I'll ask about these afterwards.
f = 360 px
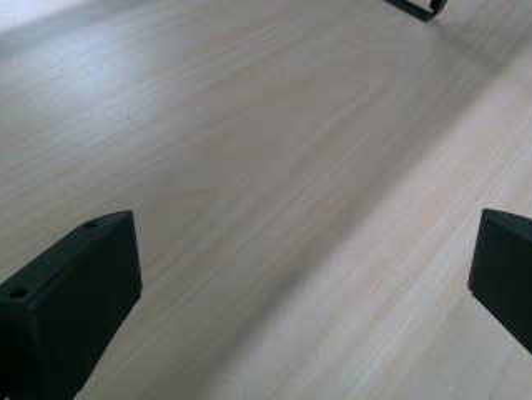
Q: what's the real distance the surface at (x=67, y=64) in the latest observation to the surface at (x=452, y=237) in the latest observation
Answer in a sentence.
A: Going straight from the surface at (x=67, y=64) in the latest observation to the surface at (x=452, y=237) in the latest observation covers 10.4 in.
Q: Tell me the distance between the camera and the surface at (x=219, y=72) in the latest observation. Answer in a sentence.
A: From the lens, the surface at (x=219, y=72) in the latest observation is about 10.0 in away.
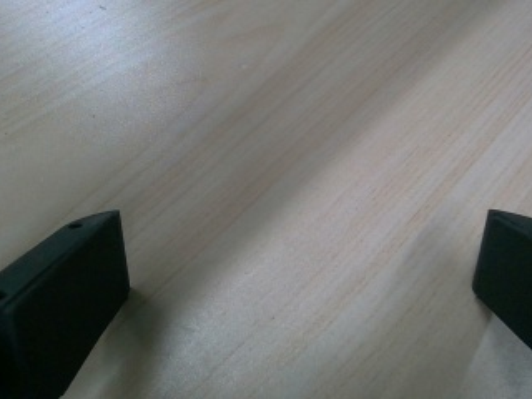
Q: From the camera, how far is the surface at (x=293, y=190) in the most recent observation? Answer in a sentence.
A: The distance from the camera to the surface at (x=293, y=190) in the most recent observation is 6.0 in.
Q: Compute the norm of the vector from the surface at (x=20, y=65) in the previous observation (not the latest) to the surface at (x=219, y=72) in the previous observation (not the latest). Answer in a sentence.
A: The surface at (x=20, y=65) in the previous observation (not the latest) and the surface at (x=219, y=72) in the previous observation (not the latest) are 5.2 in apart.
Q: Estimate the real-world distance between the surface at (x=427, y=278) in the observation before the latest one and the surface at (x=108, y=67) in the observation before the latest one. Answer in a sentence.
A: Taking depth into account, the surface at (x=427, y=278) in the observation before the latest one and the surface at (x=108, y=67) in the observation before the latest one are 9.3 in apart.
